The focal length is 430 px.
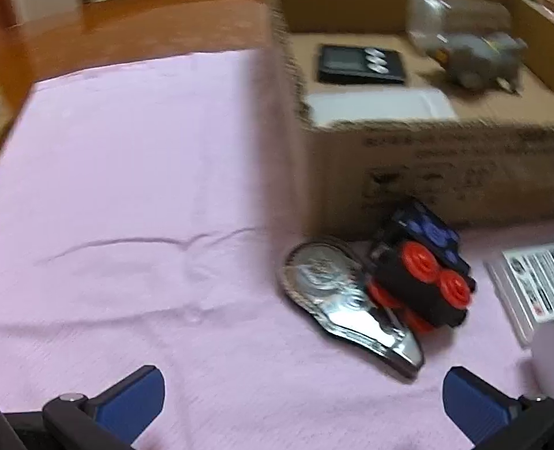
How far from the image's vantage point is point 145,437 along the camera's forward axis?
0.16 metres

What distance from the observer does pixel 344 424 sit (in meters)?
0.17

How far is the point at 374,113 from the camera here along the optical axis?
0.21 meters

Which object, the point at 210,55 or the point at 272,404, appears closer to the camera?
the point at 272,404

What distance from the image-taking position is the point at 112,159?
280 millimetres

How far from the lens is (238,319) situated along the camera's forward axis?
0.655 ft

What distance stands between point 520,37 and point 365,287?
33.3 cm

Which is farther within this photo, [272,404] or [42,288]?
[42,288]

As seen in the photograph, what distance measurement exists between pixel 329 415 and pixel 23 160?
0.28m

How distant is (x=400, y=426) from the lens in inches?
6.42

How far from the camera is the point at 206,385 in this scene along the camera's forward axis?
0.584 ft

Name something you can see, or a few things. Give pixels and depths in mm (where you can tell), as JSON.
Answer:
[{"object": "silver plate", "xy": [350, 304], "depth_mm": 193}, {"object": "grey toy", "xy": [479, 56], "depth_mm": 275}, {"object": "white block", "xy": [379, 106], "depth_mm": 217}, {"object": "cardboard box", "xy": [482, 168], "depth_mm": 196}, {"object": "clear jar", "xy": [431, 15]}, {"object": "black timer", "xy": [360, 64], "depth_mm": 312}]

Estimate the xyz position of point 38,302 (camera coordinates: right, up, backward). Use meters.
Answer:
(-0.131, -0.039, -0.207)

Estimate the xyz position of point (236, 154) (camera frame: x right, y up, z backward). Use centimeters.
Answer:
(-2.6, 4.6, -27.6)

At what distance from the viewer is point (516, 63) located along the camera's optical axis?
0.29m

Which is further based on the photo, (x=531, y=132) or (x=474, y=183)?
(x=474, y=183)

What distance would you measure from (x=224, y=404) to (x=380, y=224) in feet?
0.39

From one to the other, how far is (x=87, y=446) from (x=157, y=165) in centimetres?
22.2
